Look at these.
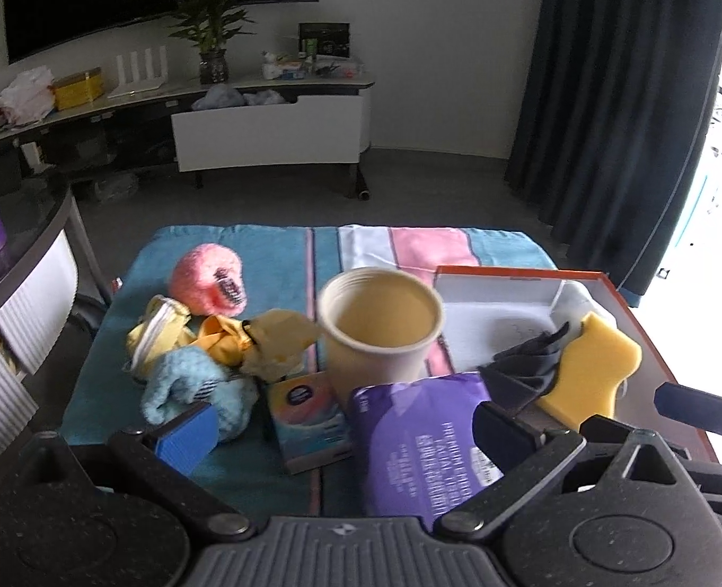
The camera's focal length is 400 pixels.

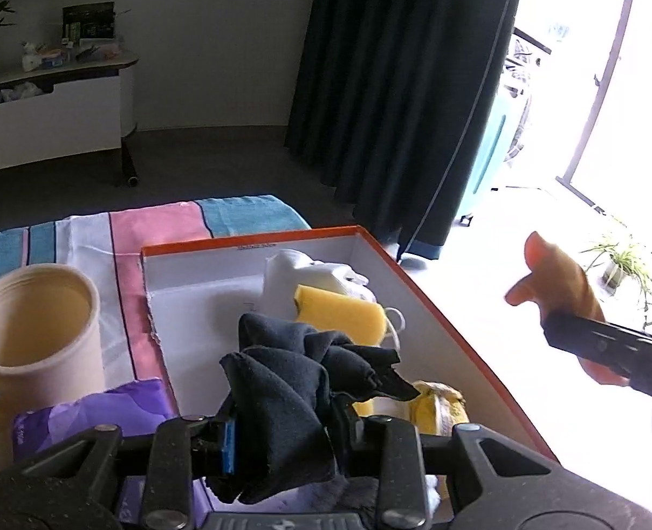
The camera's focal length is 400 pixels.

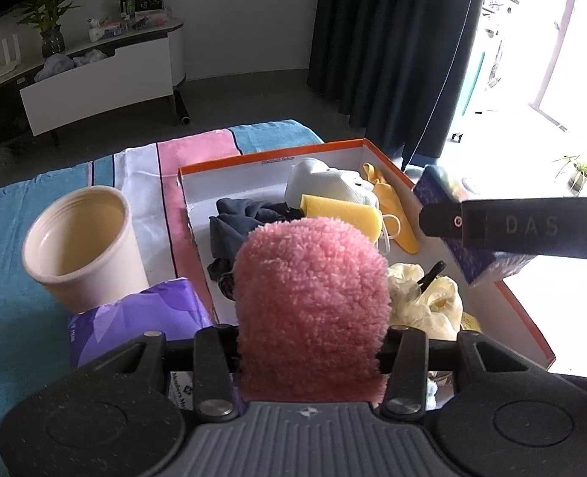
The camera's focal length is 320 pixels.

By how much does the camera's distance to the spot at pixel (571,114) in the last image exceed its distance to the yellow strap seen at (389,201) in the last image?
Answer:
46.2 inches.
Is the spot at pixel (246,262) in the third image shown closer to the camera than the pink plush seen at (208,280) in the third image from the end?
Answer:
Yes.
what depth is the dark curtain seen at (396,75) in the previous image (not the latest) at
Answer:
41.4 inches.
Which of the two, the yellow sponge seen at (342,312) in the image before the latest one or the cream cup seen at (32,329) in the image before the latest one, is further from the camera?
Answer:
The yellow sponge.
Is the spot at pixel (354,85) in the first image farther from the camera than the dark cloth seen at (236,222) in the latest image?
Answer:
Yes.
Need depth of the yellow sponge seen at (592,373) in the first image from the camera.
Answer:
11.7 inches.
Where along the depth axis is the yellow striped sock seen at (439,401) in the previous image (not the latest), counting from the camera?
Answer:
10.2 inches.
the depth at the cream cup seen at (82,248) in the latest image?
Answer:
8.1 inches.
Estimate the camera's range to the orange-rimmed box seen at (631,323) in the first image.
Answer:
14.6 inches.
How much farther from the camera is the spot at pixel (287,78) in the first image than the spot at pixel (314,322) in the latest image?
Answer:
41.6 inches.
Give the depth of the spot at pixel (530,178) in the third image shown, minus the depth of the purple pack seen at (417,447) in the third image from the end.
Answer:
39.0 inches.
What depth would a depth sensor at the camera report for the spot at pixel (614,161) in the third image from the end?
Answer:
37.3 inches.
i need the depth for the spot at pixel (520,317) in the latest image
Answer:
8.3 inches.
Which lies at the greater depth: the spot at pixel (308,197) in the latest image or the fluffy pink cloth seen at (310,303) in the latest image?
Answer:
The spot at pixel (308,197) in the latest image.
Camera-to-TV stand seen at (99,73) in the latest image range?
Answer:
32.9 inches.
